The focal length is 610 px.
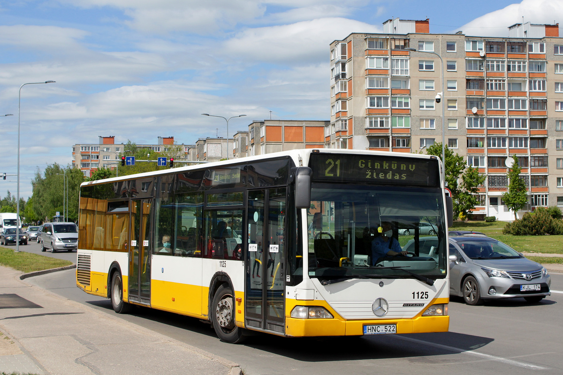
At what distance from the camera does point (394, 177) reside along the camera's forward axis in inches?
337

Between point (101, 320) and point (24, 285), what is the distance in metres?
8.81

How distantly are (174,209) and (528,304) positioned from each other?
8386mm

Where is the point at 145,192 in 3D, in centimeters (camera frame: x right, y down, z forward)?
(-284, 10, 1277)

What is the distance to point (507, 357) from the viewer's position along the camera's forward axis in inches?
327

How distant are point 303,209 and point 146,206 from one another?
5658mm

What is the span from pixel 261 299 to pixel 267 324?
37cm

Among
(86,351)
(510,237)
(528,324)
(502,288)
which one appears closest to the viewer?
(86,351)

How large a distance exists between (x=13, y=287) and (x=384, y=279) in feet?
44.2

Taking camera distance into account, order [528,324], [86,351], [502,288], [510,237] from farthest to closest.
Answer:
[510,237] → [502,288] → [528,324] → [86,351]

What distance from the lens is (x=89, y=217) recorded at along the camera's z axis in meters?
15.8

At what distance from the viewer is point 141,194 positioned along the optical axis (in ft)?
42.4

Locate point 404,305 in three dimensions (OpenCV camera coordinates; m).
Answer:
(1.65, 1.58, 8.23)

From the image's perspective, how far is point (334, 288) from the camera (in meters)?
7.89

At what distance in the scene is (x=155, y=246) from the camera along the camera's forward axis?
1209 cm

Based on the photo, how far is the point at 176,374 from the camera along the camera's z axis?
656 cm

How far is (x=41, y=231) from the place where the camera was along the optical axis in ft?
147

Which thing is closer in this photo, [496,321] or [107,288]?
[496,321]

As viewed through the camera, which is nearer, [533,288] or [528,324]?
[528,324]

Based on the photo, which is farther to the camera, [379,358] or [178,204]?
[178,204]

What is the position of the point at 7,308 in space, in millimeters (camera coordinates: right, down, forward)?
(-5708, 2519, 12789)

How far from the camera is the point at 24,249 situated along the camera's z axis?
47.9 m

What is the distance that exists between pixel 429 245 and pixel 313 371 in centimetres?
240
